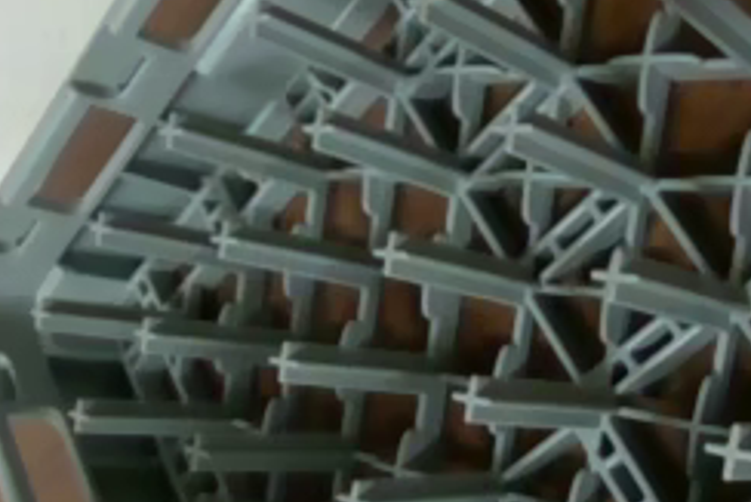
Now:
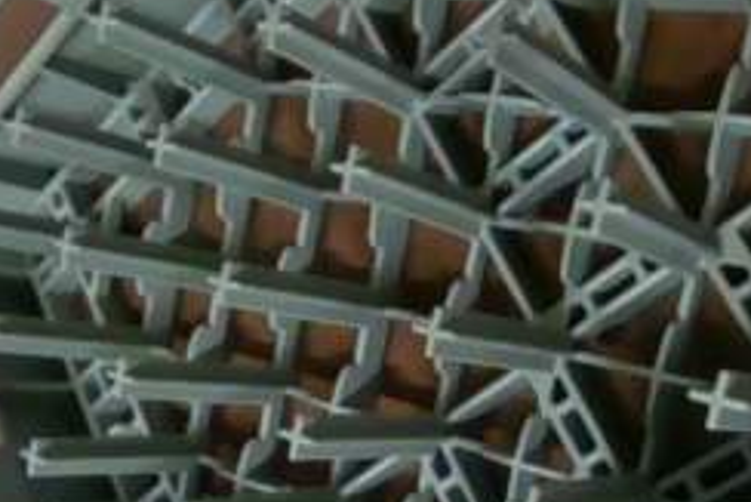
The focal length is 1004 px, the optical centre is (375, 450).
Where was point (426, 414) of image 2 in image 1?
[482, 473]
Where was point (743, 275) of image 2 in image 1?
out of view
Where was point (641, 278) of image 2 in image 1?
[677, 335]
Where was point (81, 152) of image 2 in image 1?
[158, 247]
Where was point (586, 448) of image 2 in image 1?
[635, 499]
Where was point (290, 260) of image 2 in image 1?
[351, 334]
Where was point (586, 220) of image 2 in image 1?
[607, 288]
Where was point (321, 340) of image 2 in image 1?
[384, 408]
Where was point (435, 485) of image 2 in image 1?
out of view
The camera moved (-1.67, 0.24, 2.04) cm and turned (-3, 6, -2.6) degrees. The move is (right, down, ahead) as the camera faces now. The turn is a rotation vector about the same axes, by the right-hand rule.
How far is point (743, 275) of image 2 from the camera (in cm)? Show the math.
Match in image 1: out of view, so can't triangulate
Estimated depth: about 29.7 cm
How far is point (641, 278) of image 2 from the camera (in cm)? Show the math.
Match in image 1: (677, 335)
Lens distortion: small
Without the rotation = (677, 335) rotated by (3, -6, 2.6) degrees = (573, 296)
Disparity in x = 573 - 641 = -68 px
Pixels from centre = 573 - 375 = 198 px
Depth = (focal length * move right - pixels from centre * move ahead) / disparity = (1004 * (-1.67) - 198 * 2.04) / (-68) = (-1676.68 - 403.92) / (-68) = -2080.6 / (-68) = 30.6 cm
